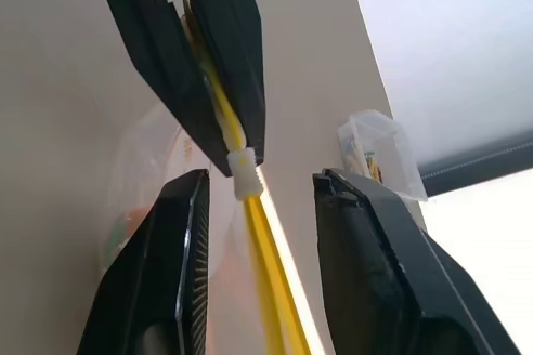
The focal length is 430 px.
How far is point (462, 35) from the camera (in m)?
0.89
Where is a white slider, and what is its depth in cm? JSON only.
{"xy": [242, 167], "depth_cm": 10.9}
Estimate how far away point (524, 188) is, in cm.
80.9
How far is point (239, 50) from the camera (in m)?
0.11
